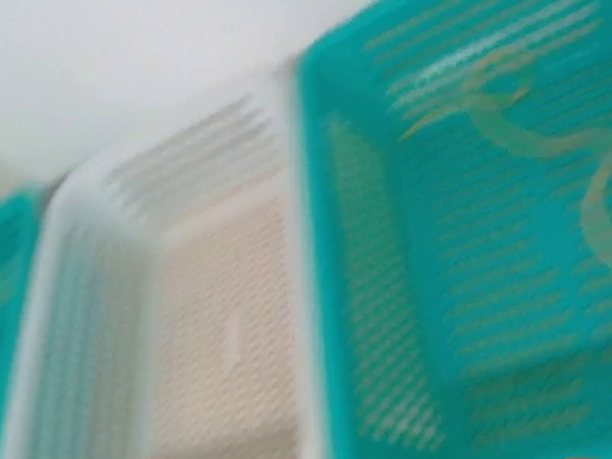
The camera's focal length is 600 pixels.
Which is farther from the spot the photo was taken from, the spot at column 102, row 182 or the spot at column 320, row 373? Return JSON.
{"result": "spot at column 102, row 182"}
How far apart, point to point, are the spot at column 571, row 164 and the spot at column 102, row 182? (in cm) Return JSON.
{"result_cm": 40.6}
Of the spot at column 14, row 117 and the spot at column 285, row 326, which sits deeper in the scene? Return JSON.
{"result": "spot at column 14, row 117"}
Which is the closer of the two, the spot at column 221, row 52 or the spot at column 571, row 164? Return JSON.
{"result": "spot at column 571, row 164"}
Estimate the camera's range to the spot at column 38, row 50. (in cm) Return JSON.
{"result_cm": 60.6}
